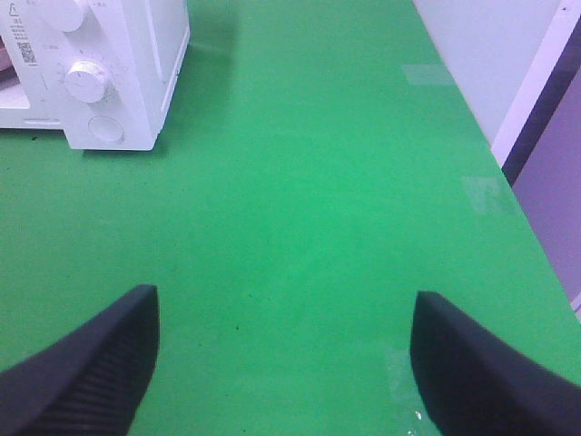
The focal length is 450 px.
- which farther the spot at pixel [320, 189] or the spot at pixel [280, 381]: The spot at pixel [320, 189].
- lens-to-round button at [105, 130] distance: 49.2cm.
- the spot at pixel [528, 147] camera range: 58.2cm.
